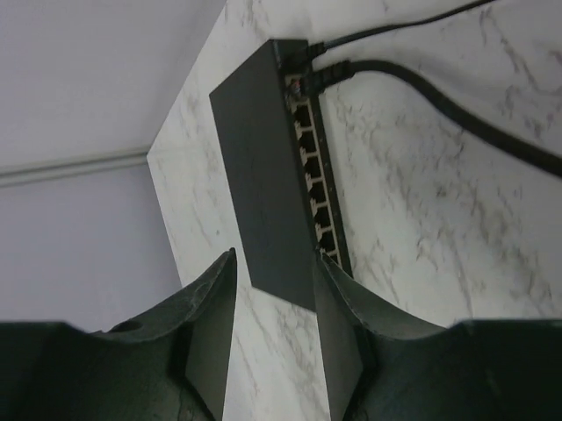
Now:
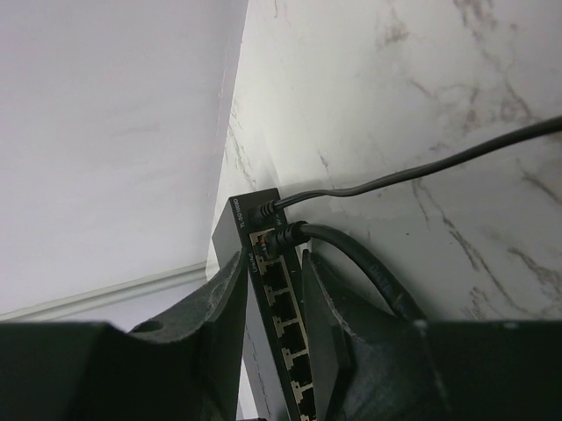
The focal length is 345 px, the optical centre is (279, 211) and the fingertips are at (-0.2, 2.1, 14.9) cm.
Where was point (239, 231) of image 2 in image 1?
[276, 72]
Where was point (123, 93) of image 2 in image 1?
out of view
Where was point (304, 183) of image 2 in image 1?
[348, 28]
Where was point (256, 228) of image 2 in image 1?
[292, 71]
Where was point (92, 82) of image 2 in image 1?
out of view
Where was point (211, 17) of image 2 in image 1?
out of view
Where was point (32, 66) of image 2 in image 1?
out of view
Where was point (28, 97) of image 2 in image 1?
out of view
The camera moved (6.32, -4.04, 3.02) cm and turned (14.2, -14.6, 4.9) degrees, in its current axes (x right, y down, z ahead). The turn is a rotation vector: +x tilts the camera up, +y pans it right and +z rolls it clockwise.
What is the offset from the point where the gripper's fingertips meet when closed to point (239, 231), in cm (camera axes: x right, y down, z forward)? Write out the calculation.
Match in image 1: (276, 72)
Lens distortion: small
Without the rotation = (276, 72) rotated by (-14.2, 14.6, -4.9) degrees = (355, 159)
Disparity in x = 355 - 239 = 116 px
Pixels from centre = 355 - 279 = 76 px
Depth = (focal length * move right - pixels from centre * move ahead) / disparity = (345 * 6.32 - 76 * 3.02) / 116 = (2180.4 - 229.52) / 116 = 1950.88 / 116 = 16.8 cm
Right of the camera = (x - centre x) * depth / focal length = (239 - 279) * 16.8 / 345 = -1.9 cm
Down from the camera = (y - centre y) * depth / focal length = (231 - 211) * 16.8 / 345 = 1.0 cm
Offset = (right, down, depth) - fingertips = (-1.9, 1.0, 16.8) - (-0.2, 2.1, 14.9) = (-1.7, -1.1, 1.9) cm
Between the fingers? no
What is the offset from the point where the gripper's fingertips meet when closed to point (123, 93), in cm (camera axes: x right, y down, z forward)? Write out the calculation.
Match in image 1: out of view, so can't triangulate
Depth by eye ≈ 21.0 cm
Right of the camera ≈ -9.6 cm
Down from the camera ≈ -7.3 cm
Offset = (right, down, depth) - fingertips = (-9.6, -7.3, 21.0) - (-0.2, 2.1, 14.9) = (-9.4, -9.4, 6.1) cm
Between the fingers? no
